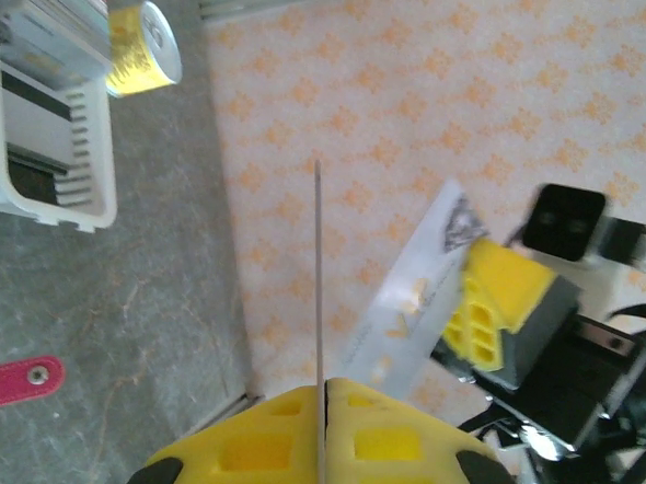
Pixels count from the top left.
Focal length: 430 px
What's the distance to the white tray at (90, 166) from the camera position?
I'd say 329 millimeters.
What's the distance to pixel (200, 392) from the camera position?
I'd say 509 millimeters.
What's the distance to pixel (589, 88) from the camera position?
I'd say 729 millimeters.
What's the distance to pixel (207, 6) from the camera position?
I'd say 814 millimeters.
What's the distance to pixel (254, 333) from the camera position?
I'd say 767 millimeters.
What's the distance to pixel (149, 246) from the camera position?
I'd say 452 millimeters.
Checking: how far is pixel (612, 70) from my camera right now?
Roughly 726 millimeters from the viewpoint.
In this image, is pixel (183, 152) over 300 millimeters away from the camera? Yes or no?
Yes
